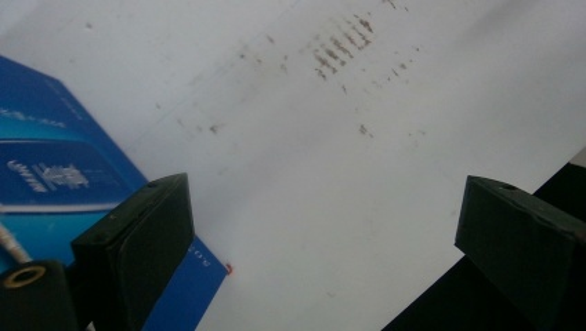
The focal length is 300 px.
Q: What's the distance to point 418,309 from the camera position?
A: 29.6 cm
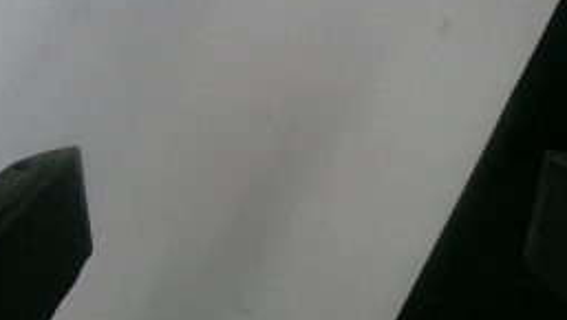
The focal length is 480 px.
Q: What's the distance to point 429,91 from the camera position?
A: 20.7 cm
